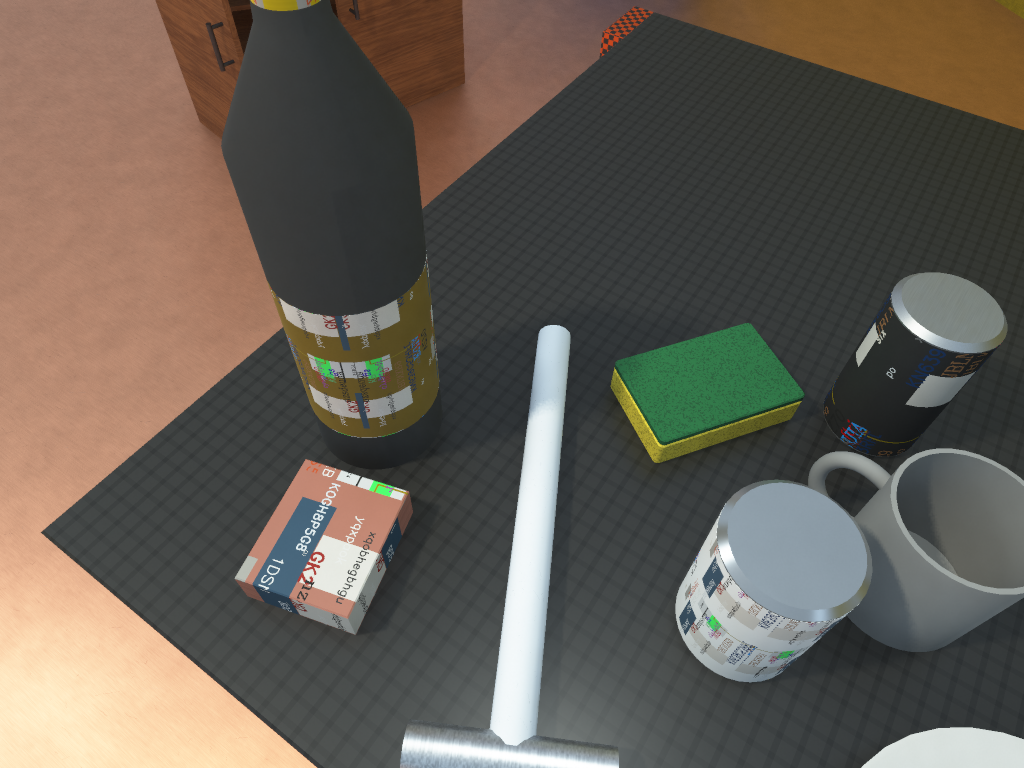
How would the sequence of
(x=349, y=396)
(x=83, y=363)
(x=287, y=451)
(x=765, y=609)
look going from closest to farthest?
1. (x=765, y=609)
2. (x=349, y=396)
3. (x=287, y=451)
4. (x=83, y=363)

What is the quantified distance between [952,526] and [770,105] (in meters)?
0.51

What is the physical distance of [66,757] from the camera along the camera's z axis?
1.02 meters

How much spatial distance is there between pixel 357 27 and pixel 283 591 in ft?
5.62

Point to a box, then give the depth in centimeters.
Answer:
(327, 546), 42.4 centimeters

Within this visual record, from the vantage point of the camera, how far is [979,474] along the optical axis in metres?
0.40

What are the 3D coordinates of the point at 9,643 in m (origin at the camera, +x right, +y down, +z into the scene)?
(-0.785, 0.405, 1.113)

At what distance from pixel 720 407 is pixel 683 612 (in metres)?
0.15

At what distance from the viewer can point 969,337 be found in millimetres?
411

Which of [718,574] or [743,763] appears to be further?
[743,763]

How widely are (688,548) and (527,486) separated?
0.365 feet

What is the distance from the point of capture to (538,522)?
441 mm

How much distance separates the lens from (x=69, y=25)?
2.28 m

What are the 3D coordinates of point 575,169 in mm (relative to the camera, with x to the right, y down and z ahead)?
(62, -210, 699)

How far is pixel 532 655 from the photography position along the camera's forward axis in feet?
1.29

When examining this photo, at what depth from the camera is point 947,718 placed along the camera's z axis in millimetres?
401

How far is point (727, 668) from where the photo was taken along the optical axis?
15.60 inches

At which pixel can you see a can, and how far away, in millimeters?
(913, 362), 428 millimeters

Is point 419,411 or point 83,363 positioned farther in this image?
point 83,363
